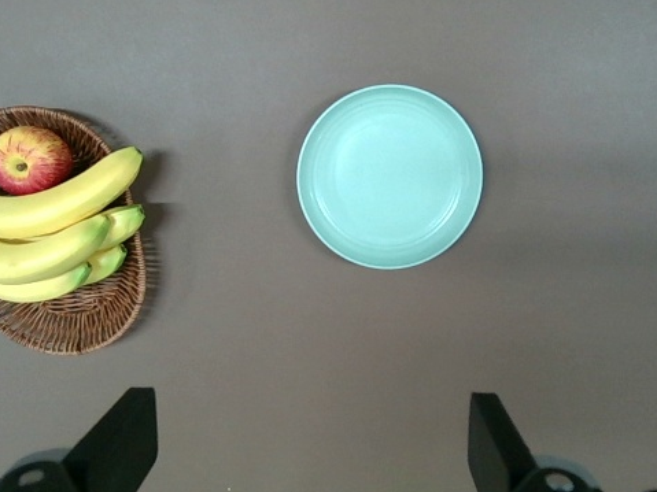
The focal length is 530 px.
- the mint-green plate measured width (millimeters): 199
- est. distance the wicker basket seen at [85, 320] to the mint-green plate seen at [390, 167] (millimeters): 396
